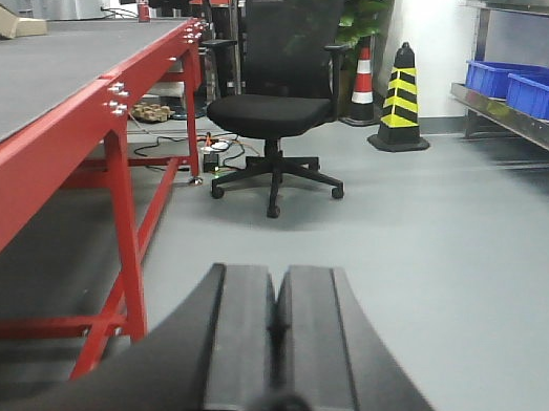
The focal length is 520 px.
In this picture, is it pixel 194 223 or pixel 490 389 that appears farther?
pixel 194 223

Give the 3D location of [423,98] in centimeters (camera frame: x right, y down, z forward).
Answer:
(92.4, -67.0, 330.0)

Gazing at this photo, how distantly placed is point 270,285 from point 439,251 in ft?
6.472

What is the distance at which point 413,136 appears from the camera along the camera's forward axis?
10.276ft

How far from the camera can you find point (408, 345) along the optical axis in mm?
1505

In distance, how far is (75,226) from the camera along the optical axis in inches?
87.58

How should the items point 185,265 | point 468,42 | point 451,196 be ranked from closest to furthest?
point 185,265, point 451,196, point 468,42

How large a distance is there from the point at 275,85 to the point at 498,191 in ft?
3.799

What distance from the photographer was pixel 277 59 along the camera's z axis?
2.516 metres

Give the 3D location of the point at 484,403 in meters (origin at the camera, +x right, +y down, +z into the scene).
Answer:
(0.502, 0.473, 1.306)

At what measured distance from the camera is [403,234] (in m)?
2.128

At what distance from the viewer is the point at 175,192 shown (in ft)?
8.530

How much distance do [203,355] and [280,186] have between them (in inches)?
100.35

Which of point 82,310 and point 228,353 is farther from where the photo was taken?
point 82,310

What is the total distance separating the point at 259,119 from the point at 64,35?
0.781 metres

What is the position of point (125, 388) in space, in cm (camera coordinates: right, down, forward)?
(-2.1, 2.6, 7.7)

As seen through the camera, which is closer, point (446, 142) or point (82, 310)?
point (82, 310)

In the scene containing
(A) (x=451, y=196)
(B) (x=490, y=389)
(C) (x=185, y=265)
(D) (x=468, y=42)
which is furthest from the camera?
(D) (x=468, y=42)

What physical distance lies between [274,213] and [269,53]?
798mm

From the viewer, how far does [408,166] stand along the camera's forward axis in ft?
9.347

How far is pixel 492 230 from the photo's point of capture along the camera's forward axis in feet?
7.052

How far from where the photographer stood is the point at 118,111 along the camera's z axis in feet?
3.102

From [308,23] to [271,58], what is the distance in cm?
23.2
